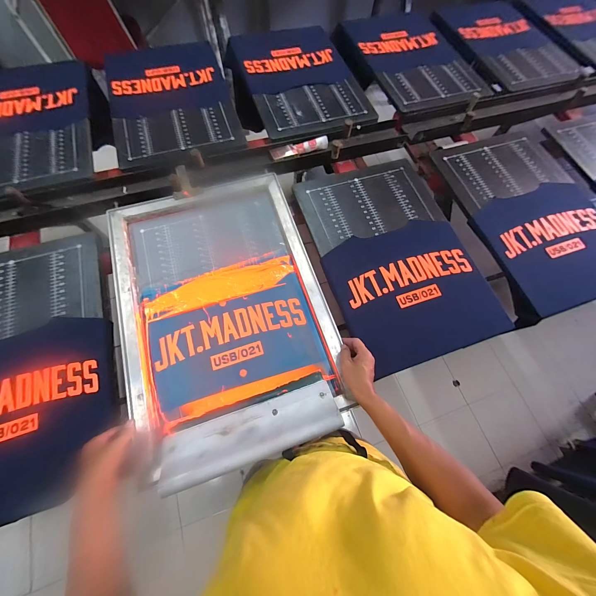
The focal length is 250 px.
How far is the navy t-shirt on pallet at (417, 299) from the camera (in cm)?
68.0
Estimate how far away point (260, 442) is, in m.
0.491
